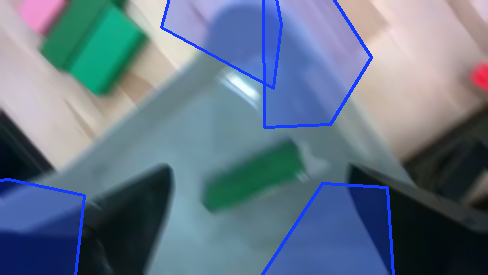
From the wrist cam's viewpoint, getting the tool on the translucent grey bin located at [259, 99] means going up.
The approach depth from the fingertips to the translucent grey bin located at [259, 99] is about 8.5 cm.
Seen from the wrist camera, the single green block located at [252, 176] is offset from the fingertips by 0.4 cm left.
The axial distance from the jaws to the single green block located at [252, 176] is 5.5 cm.
